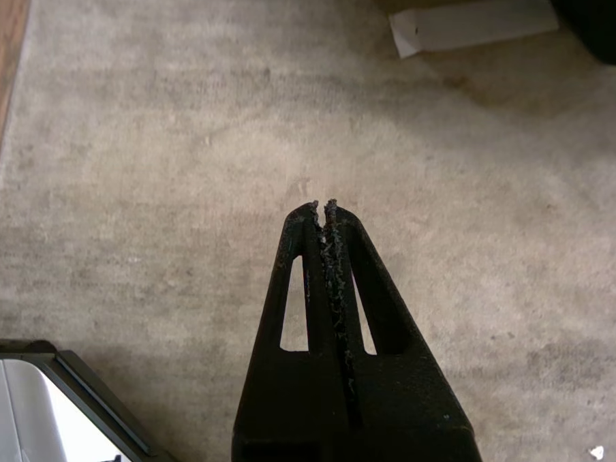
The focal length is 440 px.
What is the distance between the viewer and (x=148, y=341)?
23.52 inches

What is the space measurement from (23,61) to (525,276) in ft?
2.727

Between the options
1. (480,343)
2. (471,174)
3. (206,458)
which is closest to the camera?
(206,458)

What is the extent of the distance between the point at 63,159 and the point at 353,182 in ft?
1.429

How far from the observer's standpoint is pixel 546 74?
73.4cm

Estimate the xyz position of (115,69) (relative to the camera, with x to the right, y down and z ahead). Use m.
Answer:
(-0.303, -0.255, 0.683)

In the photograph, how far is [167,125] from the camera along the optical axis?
669 mm

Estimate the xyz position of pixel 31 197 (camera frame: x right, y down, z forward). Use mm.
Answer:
(-407, -50, 630)

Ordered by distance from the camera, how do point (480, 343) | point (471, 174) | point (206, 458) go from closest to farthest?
1. point (206, 458)
2. point (480, 343)
3. point (471, 174)

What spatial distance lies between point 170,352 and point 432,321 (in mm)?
363

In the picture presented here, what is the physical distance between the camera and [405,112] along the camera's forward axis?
0.703m

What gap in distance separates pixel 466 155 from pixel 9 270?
69.1 cm

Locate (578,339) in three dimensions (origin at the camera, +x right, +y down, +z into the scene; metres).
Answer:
(0.377, 0.151, 0.644)

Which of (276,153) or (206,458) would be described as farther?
(276,153)

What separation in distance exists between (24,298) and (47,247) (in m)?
0.078

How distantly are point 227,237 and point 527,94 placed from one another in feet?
1.708

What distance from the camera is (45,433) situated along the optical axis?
34.3 cm

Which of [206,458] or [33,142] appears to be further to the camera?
[33,142]

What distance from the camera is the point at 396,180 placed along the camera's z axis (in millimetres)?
677

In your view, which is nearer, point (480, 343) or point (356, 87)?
point (480, 343)

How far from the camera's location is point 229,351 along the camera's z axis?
0.603 m

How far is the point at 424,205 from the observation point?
2.202 ft

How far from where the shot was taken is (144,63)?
27.08 inches
